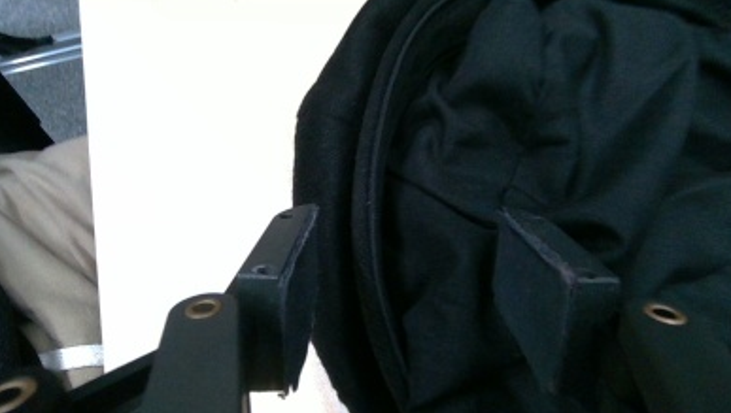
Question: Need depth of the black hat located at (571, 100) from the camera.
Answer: Looks like 0.124 m.

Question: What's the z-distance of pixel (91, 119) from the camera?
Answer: Looks like 0.176 m.

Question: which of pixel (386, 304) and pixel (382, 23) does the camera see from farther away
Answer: Pixel (382, 23), it's more distant.

